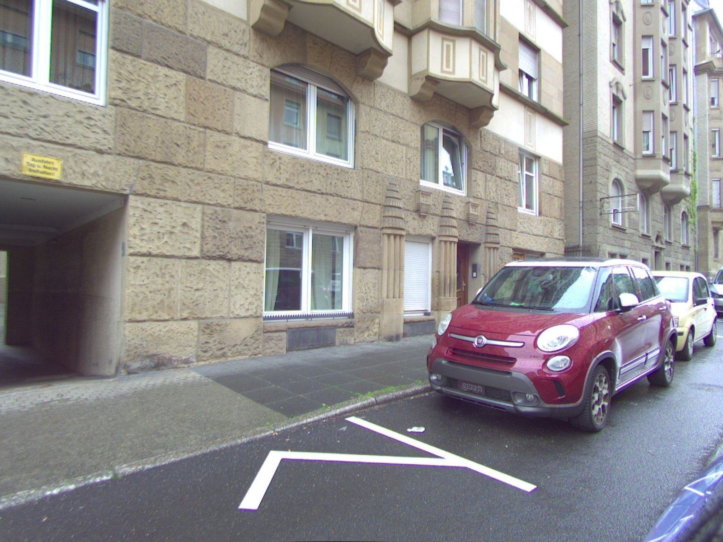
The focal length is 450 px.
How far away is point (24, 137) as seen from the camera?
4903mm

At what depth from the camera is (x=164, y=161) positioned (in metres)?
6.02

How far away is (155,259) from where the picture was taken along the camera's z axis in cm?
593

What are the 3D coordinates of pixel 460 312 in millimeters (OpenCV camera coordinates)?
(1092, 445, 5066)

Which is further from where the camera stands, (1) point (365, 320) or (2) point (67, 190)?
(1) point (365, 320)

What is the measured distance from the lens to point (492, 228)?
11613mm

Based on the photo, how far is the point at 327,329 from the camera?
8186mm

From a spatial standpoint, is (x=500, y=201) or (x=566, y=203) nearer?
(x=500, y=201)

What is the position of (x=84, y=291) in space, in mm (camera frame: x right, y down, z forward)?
(-4731, 342, 7437)

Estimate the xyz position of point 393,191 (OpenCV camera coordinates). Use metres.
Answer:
(0.64, -1.55, 9.09)

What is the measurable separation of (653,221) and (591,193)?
6.59 m

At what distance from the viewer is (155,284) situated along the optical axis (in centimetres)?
592

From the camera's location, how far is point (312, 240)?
28.5 feet

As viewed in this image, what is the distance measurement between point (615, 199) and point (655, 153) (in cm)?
353

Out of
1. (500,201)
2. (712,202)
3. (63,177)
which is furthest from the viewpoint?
(712,202)

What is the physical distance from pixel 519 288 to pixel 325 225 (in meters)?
3.52

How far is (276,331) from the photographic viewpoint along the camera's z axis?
286 inches

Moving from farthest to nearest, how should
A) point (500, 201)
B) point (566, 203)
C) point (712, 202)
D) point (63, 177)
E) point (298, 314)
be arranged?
1. point (712, 202)
2. point (566, 203)
3. point (500, 201)
4. point (298, 314)
5. point (63, 177)

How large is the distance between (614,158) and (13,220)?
19499mm

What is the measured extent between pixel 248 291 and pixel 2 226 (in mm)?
6157

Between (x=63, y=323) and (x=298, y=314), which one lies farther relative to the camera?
(x=63, y=323)

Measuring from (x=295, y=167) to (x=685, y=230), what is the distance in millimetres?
25948

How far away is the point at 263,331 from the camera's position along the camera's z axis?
23.3 feet
